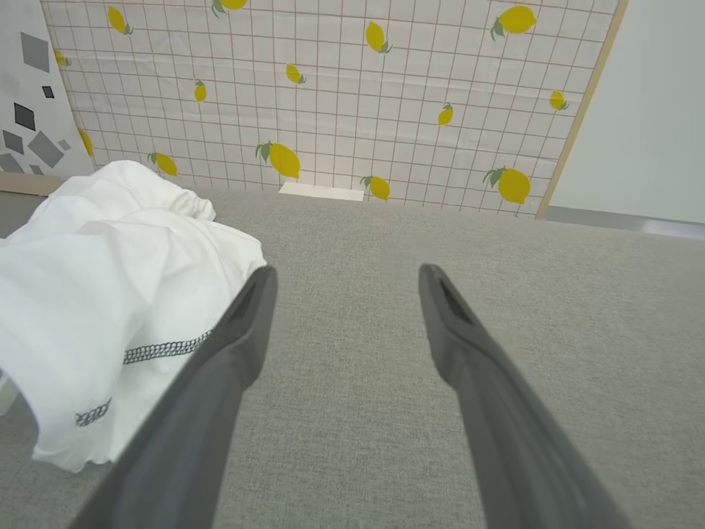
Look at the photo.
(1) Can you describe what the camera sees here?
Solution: A gripper with two dark grey fingers is held open over a plain grey surface. A crumpled white cloth with dark stitching lies on the left. Behind the surface is a white backdrop with a grid and yellow lemons, next to a pale panel on the right.
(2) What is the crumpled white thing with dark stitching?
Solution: A piece of white fabric
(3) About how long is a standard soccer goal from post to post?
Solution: A full-size soccer goal is about 7.3 metres (8 yards) wide between the posts.
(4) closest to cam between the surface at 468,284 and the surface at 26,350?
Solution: the surface at 26,350
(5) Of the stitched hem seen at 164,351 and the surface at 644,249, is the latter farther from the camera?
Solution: yes
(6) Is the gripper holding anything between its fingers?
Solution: No, it's empty.
